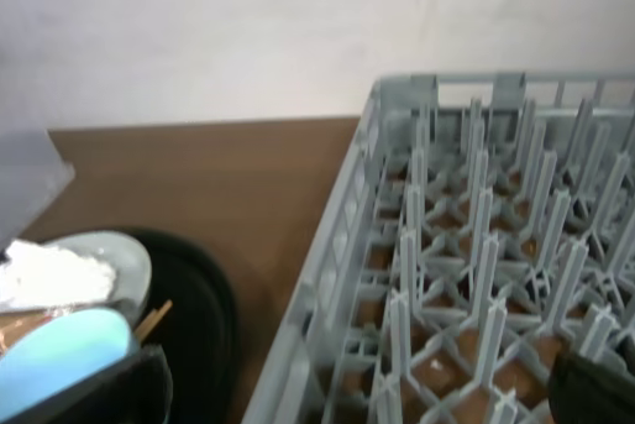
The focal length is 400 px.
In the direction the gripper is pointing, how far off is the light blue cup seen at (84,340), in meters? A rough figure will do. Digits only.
0.12
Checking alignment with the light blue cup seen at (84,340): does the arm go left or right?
left
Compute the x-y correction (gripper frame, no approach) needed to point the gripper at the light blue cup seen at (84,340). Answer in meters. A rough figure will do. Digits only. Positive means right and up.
[-0.17, -0.10]
